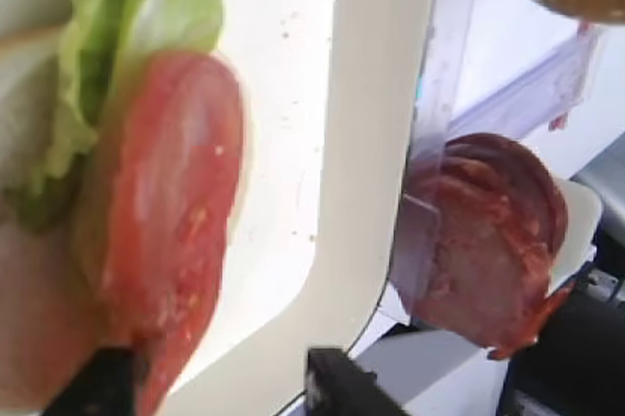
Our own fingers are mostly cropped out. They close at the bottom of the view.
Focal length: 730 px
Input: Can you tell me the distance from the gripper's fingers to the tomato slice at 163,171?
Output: 3.9 cm
